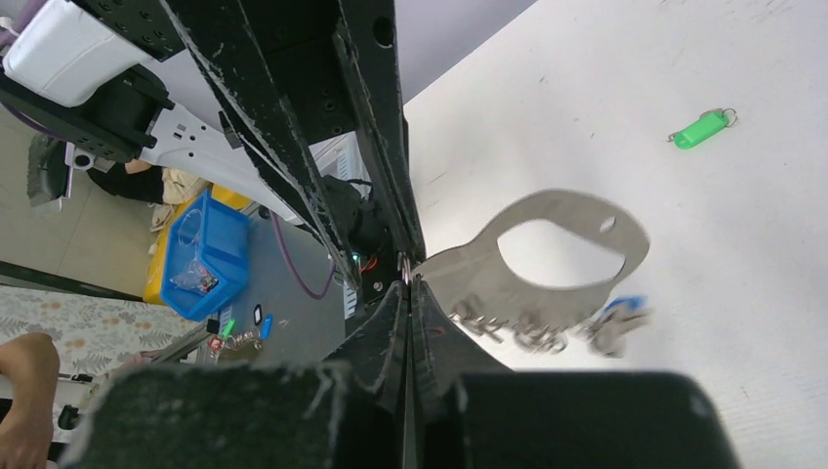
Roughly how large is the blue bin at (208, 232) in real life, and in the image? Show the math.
Actual size ≈ 26.1 cm
Opposite edges: (199, 321), (216, 201)
Size in pixels = √((216 − 199)² + (321 − 201)²) = 121 px
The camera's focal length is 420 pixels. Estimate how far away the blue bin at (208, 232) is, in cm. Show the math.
Depth = focal length × actual size / size in pixels = 420 × 26.1 / 121 = 90.6 cm
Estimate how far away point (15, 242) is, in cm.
210.3
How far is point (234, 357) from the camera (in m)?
0.795
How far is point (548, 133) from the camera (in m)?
0.538
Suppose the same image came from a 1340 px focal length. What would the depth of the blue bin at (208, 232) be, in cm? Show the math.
Depth = focal length × actual size / size in pixels = 1340 × 26.1 / 121 = 289.0 cm
